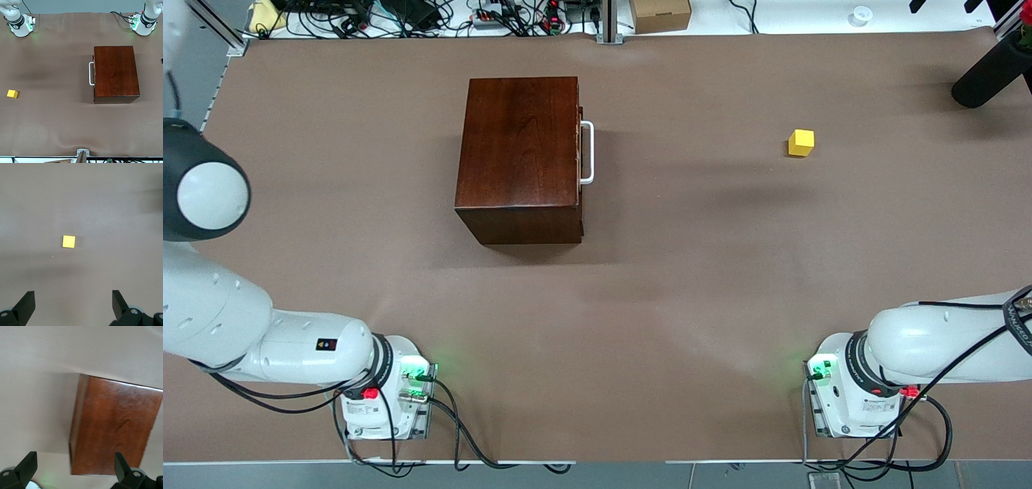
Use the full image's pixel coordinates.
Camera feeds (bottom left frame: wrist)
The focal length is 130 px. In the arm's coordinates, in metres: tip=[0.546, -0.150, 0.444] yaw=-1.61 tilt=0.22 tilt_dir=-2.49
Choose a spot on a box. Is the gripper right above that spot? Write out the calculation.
Box: at (117, 428)
Where the gripper would land: (67, 398)
Error right in the picture ~ 0.156 m
Error up in the picture ~ -0.073 m
Picture right, in the arm's axes = (cos(yaw), sin(yaw)) = (cos(-1.61), sin(-1.61)) = (-0.039, -0.999)
Picture up, in the arm's axes = (-sin(yaw), cos(yaw)) = (0.999, -0.039)
Move = error right * picture right + error up * picture up = 0.156 * (-0.039, -0.999) + (-0.073) * (0.999, -0.039) = (-0.079, -0.153) m
Goal = tip + move = (0.546, -0.150) + (-0.079, -0.153) = (0.467, -0.303) m
Length of the move = sqrt((-0.079)**2 + (-0.153)**2) = 0.172 m
Lined up (within 0.02 m)? 0.172 >= 0.02, so no
